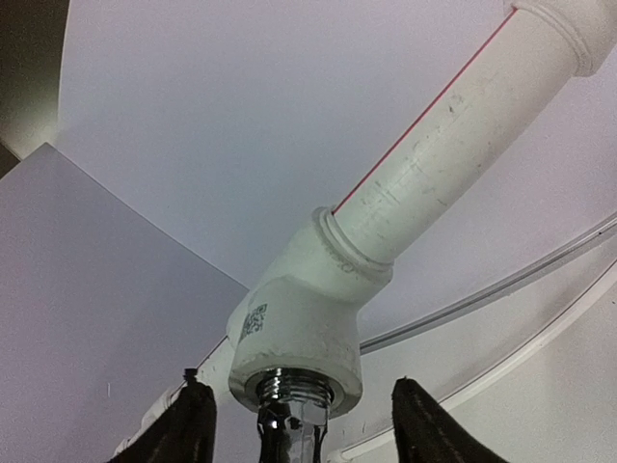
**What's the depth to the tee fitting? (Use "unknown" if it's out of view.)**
9.0 centimetres.

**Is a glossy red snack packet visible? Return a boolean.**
False

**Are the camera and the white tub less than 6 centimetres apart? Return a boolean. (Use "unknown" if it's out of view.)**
unknown

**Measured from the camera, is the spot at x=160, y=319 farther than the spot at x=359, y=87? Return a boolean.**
True

